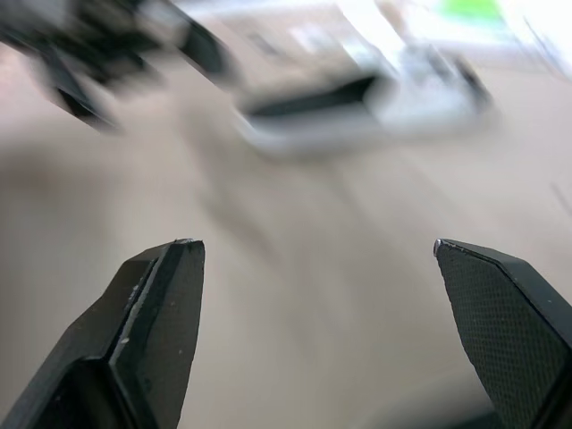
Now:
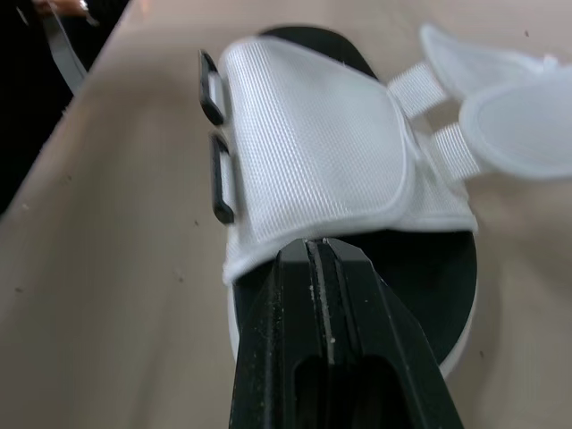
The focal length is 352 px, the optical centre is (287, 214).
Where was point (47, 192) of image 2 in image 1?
out of view
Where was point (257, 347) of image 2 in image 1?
on the gripper
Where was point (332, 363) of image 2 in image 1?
on the gripper
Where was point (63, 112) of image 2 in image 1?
out of view
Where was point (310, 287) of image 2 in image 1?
on the gripper
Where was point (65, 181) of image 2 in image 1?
out of view
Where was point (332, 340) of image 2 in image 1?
on the gripper
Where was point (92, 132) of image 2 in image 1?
out of view
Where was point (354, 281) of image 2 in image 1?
on the gripper
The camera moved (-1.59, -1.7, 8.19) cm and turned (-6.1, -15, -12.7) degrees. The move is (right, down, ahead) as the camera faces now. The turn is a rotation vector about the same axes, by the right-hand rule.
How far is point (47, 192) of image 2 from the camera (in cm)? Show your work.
Match in image 1: out of view, so can't triangulate
Depth by eye ≈ 19.6 cm
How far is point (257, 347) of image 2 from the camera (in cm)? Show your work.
Match in image 1: it moves with the camera, so can't triangulate
Depth by eye ≈ 6.0 cm
